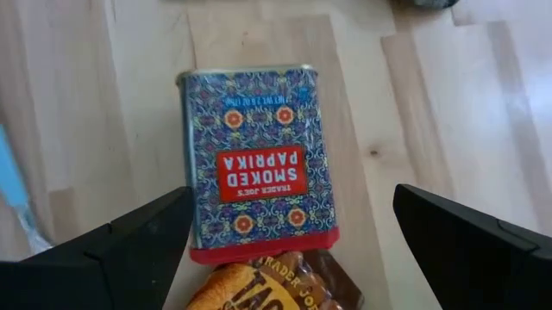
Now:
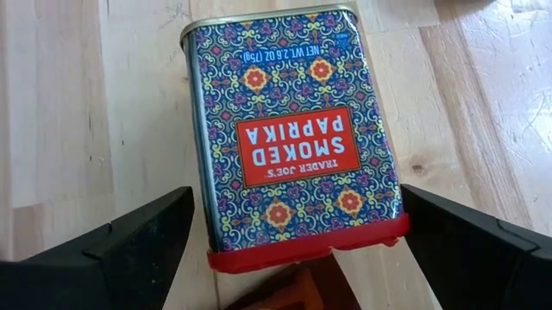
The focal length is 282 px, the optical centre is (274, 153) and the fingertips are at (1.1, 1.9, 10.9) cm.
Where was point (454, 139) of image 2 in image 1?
[402, 130]
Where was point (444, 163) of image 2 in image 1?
[394, 149]
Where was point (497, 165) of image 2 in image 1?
[433, 151]
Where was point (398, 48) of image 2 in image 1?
[363, 55]
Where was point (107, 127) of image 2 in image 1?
[122, 122]
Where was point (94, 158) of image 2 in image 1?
[113, 147]
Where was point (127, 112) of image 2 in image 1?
[138, 110]
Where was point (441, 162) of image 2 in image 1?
[392, 149]
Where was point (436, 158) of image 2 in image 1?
[388, 146]
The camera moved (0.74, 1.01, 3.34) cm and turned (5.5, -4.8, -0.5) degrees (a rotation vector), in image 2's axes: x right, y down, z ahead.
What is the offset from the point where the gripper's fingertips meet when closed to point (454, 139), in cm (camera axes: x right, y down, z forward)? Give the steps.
Same point in image 1: (402, 130)
Lens distortion: small
Corrected for the turn = (402, 130) rotated by (-5.5, 4.8, 0.5) degrees = (431, 158)
Disparity in x = 431 − 454 = -23 px
Pixels from centre = 431 − 274 = 157 px
Depth = (focal length × move right − pixels from centre × move ahead) / disparity = (282 × 0.74 − 157 × 3.34) / (-23) = (208.68 − 524.38) / (-23) = -315.7 / (-23) = 13.7 cm
Right of the camera = (x − centre x) × depth / focal length = (454 − 274) × 13.7 / 282 = 8.7 cm
Down from the camera = (y − centre y) × depth / focal length = (139 − 153) × 13.7 / 282 = -0.7 cm
From the fingertips = (right, down, depth) − fingertips = (8.7, -0.7, 13.7) − (1.1, 1.9, 10.9) = (7.6, -2.6, 2.8) cm
Between the fingers? no
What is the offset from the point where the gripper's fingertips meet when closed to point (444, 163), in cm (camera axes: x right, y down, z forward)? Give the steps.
Same point in image 1: (394, 149)
Lens distortion: small
Corrected for the turn = (394, 149) rotated by (-5.5, 4.8, 0.5) degrees = (423, 178)
Disparity in x = 423 − 444 = -21 px
Pixels from centre = 423 − 274 = 149 px
Depth = (focal length × move right − pixels from centre × move ahead) / disparity = (282 × 0.74 − 149 × 3.34) / (-21) = (208.68 − 497.66) / (-21) = -288.98 / (-21) = 13.8 cm
Right of the camera = (x − centre x) × depth / focal length = (444 − 274) × 13.8 / 282 = 8.3 cm
Down from the camera = (y − centre y) × depth / focal length = (163 − 153) × 13.8 / 282 = 0.5 cm
From the fingertips = (right, down, depth) − fingertips = (8.3, 0.5, 13.8) − (1.1, 1.9, 10.9) = (7.2, -1.4, 2.9) cm
Between the fingers? no
